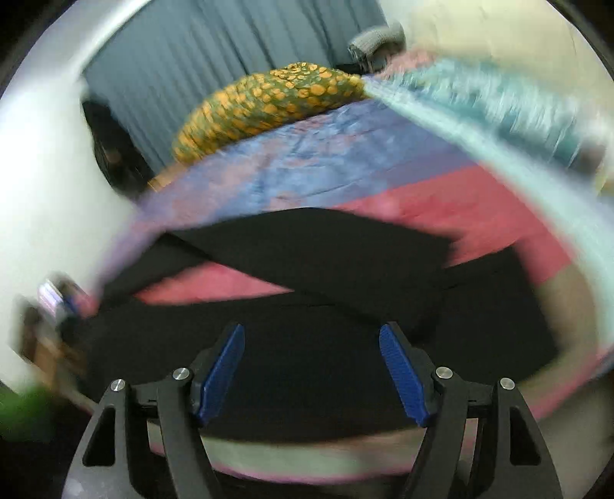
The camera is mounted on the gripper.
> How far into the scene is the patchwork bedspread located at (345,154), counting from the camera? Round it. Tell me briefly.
0.47 m from the camera.
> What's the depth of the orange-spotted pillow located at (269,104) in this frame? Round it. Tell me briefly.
Estimated at 0.77 m.
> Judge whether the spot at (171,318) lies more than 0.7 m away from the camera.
nope
